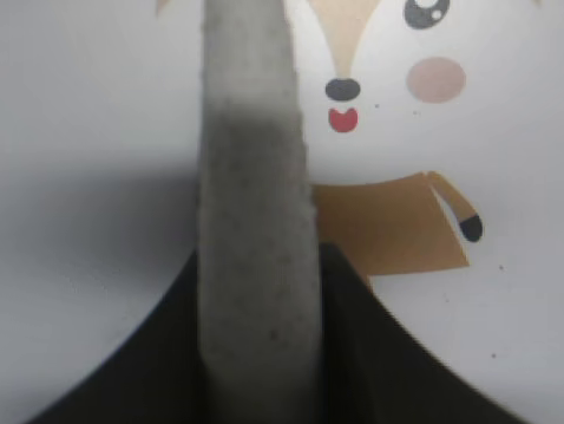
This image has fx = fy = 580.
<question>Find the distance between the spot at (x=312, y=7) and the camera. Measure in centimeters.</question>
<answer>13.3 cm</answer>
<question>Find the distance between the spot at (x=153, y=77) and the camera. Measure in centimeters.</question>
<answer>13.9 cm</answer>
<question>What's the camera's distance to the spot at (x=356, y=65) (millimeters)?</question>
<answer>136 mm</answer>
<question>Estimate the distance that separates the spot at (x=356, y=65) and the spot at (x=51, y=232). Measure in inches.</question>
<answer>3.5 in</answer>
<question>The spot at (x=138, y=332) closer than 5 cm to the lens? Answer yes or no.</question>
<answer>No</answer>
